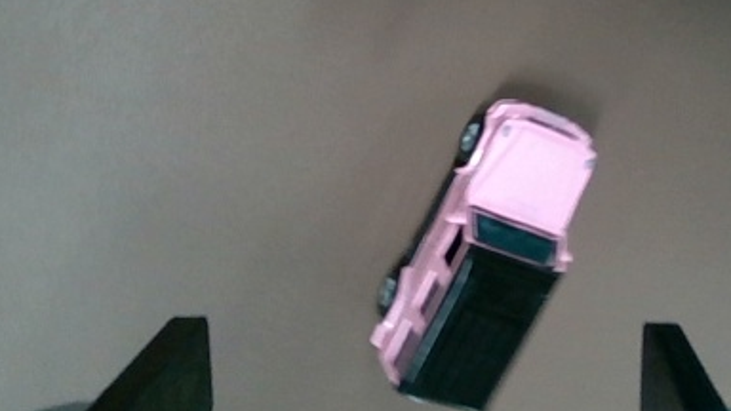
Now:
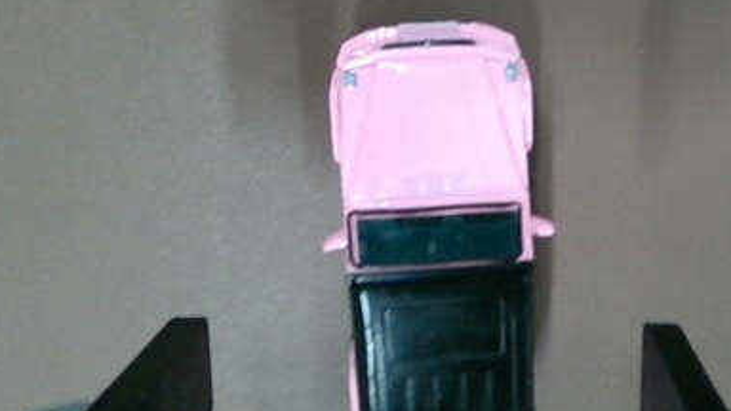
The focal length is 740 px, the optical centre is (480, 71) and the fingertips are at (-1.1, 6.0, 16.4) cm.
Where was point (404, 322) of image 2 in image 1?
[481, 279]
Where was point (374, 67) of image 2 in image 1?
[521, 130]
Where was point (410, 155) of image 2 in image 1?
[516, 186]
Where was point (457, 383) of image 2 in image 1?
[491, 325]
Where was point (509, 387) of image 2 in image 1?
[515, 336]
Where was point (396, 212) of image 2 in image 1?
[495, 215]
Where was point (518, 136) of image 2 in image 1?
[574, 200]
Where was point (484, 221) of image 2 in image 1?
[537, 240]
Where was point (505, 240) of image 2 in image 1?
[545, 255]
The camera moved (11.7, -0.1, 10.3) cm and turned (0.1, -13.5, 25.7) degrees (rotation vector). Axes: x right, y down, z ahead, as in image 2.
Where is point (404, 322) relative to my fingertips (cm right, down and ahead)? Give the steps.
Match in image 1: (481, 279)
Lens distortion: small
Without the rotation = (481, 279) rotated by (-0.1, 13.5, -25.7) degrees = (749, 228)
Disparity in x = 749 - 404 = 345 px
Pixels from centre = 749 - 480 = 269 px
Depth = (focal length · move right - pixels from centre · move ahead) / disparity = (740 · 11.7 - 269 · 10.3) / 345 = (8658 - 2770.7) / 345 = 5887.3 / 345 = 17.1 cm
Right of the camera = (x - centre x) · depth / focal length = (404 - 480) · 17.1 / 740 = -1.8 cm
Down from the camera = (y - centre y) · depth / focal length = (322 - 71) · 17.1 / 740 = 5.8 cm
Offset = (right, down, depth) - fingertips = (-1.8, 5.8, 17.1) - (-1.1, 6.0, 16.4) = (-0.7, -0.2, 0.7) cm
Would closing now pinch that exact spot? maybe
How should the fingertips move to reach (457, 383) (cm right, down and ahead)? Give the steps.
Match in image 1: (491, 325)
Lens distortion: small
Without the rotation = (491, 325) rotated by (-0.1, 13.5, -25.7) degrees = (781, 268)
Disparity in x = 781 - 457 = 324 px
Pixels from centre = 781 - 480 = 301 px
Depth = (focal length · move right - pixels from centre · move ahead) / disparity = (740 · 11.7 - 301 · 10.3) / 324 = (8658 - 3100.3) / 324 = 5557.7 / 324 = 17.2 cm
Right of the camera = (x - centre x) · depth / focal length = (457 - 480) · 17.2 / 740 = -0.5 cm
Down from the camera = (y - centre y) · depth / focal length = (383 - 71) · 17.2 / 740 = 7.3 cm
Offset = (right, down, depth) - fingertips = (-0.5, 7.3, 17.2) - (-1.1, 6.0, 16.4) = (0.6, 1.3, 0.8) cm
Would closing now pinch that exact spot? maybe
